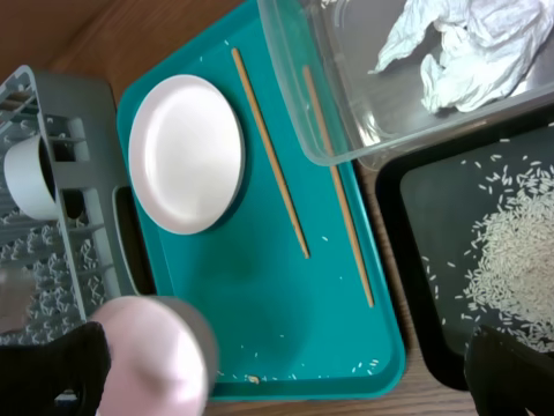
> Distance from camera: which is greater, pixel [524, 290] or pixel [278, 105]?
pixel [278, 105]
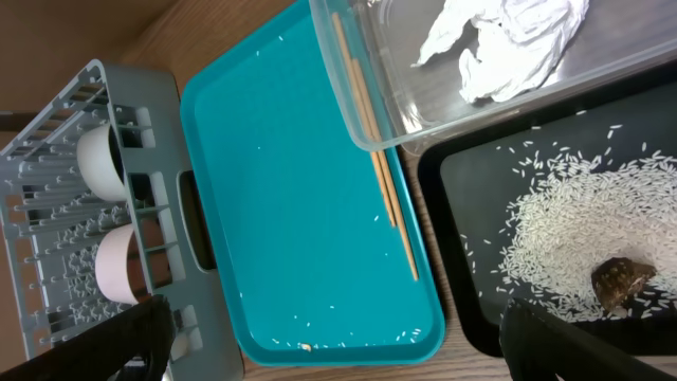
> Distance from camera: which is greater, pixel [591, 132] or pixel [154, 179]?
pixel [154, 179]
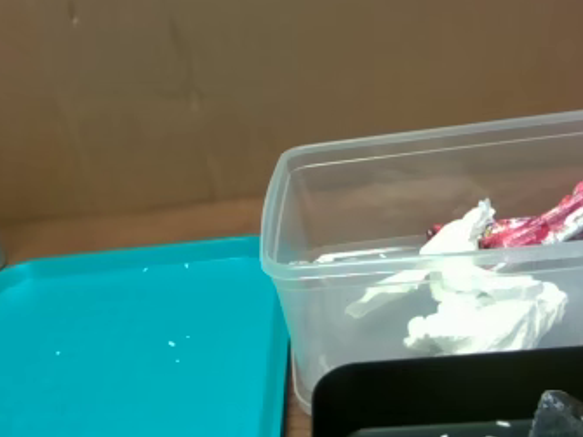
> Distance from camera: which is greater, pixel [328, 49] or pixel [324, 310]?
pixel [328, 49]
